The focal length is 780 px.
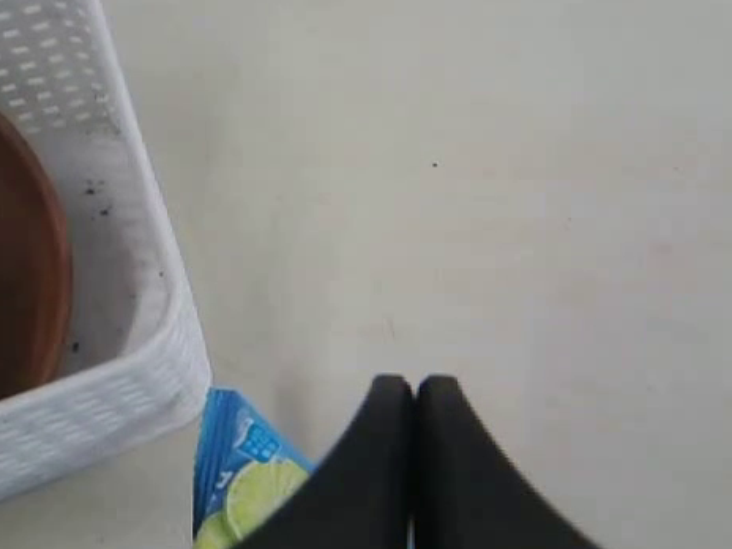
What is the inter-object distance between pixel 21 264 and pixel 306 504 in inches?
7.83

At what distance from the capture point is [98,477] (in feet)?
0.852

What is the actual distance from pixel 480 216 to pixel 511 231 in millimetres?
13

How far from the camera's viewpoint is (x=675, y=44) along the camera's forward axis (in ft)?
1.083

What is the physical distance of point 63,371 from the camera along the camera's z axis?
273 mm

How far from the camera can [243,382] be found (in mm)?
272

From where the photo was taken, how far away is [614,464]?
0.259m

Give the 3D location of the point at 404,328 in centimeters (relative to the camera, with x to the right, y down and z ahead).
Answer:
(1.4, 1.9, 27.9)

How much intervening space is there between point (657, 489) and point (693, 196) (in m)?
0.114

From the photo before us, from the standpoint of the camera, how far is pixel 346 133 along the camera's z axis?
0.313 metres

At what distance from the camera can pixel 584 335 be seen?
27.8cm

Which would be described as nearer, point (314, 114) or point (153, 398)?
point (153, 398)

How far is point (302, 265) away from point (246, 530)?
113mm

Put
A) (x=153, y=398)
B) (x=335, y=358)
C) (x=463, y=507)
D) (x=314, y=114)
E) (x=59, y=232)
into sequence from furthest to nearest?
(x=314, y=114)
(x=335, y=358)
(x=59, y=232)
(x=153, y=398)
(x=463, y=507)

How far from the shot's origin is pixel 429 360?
10.81 inches

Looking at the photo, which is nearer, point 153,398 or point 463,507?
point 463,507

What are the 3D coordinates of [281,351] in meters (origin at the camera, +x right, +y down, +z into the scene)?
(-0.030, 0.027, 0.277)

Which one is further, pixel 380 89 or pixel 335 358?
pixel 380 89

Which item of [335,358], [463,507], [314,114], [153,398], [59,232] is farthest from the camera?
[314,114]

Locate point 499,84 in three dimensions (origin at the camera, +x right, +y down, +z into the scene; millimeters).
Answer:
(56, -80, 322)

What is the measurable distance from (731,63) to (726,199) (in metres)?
0.068

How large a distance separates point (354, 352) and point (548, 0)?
18.4cm

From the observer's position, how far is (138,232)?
294 millimetres
